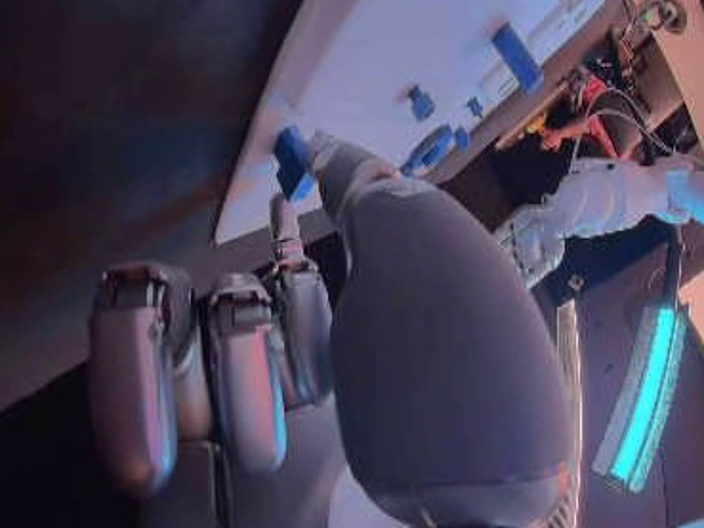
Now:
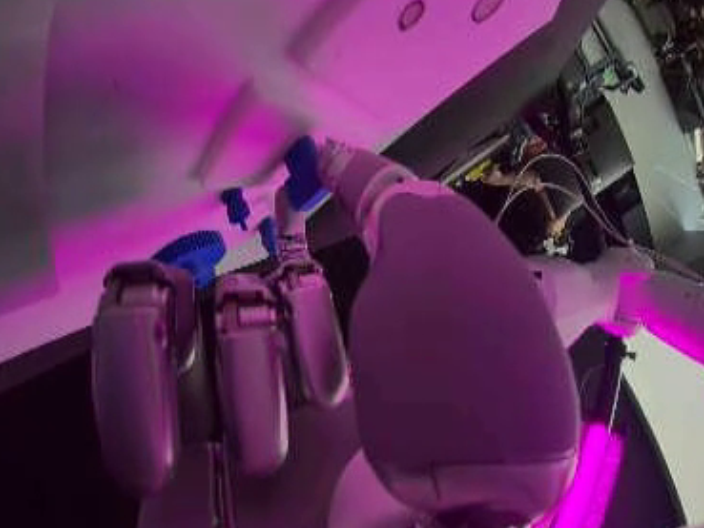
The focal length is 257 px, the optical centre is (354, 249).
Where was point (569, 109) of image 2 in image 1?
[619, 52]
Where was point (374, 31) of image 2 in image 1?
[548, 32]
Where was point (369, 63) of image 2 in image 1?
[541, 42]
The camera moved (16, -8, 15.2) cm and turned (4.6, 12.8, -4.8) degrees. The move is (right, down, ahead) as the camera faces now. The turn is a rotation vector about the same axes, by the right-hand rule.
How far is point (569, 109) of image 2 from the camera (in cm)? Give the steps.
Same point in image 1: (619, 52)
Lens distortion: too large to triangulate
Estimated depth ~ 38.6 cm
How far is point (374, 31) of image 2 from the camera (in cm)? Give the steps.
Same point in image 1: (548, 32)
Lens distortion: too large to triangulate
Estimated depth ~ 8.8 cm
